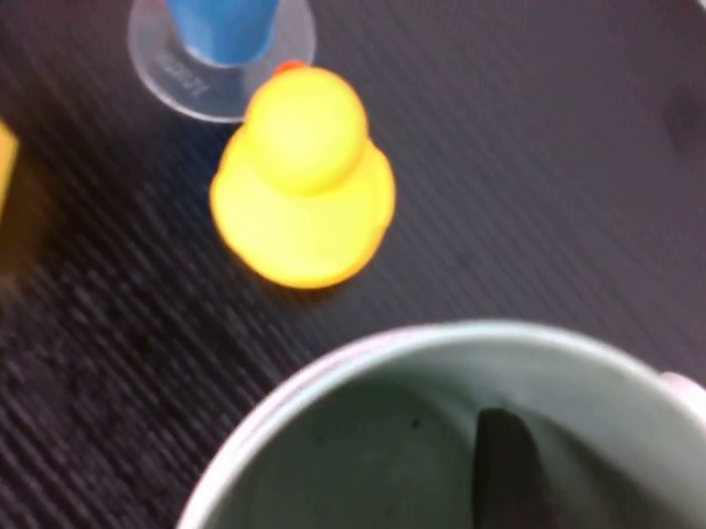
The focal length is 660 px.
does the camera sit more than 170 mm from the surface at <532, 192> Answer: yes
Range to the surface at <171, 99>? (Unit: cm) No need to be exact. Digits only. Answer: 22
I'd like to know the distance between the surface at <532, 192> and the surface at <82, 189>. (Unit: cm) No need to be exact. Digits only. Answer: 15
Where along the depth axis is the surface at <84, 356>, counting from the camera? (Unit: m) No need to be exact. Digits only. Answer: 0.20
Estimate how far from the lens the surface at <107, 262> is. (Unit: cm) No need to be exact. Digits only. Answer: 21
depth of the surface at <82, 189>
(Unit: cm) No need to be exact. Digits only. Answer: 21
